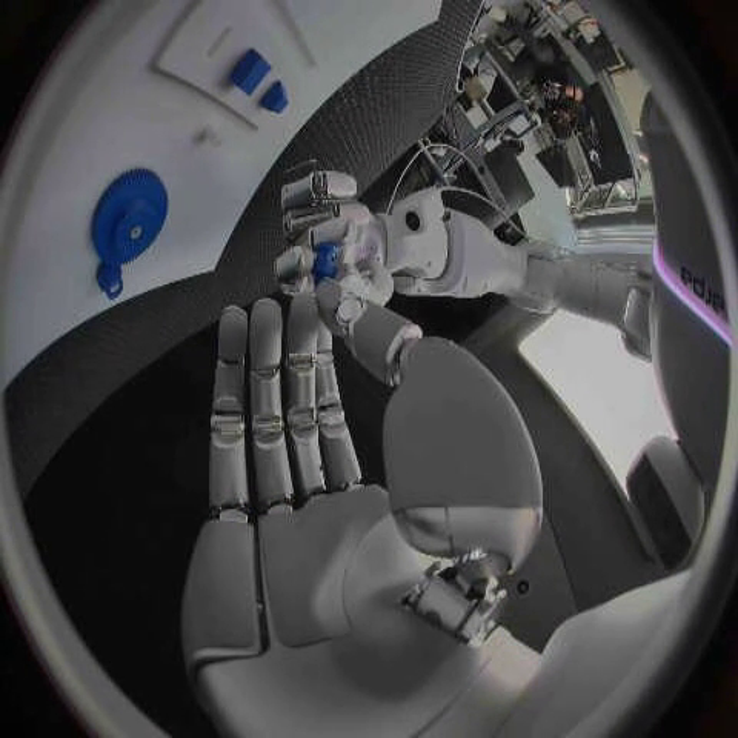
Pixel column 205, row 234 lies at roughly 6.8 in from the camera.
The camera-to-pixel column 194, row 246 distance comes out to 6.7 in.
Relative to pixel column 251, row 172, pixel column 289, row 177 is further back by 2.7 in.
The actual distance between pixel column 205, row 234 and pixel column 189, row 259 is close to 1.2 in.
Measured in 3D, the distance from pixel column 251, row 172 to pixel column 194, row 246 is 3.5 in.
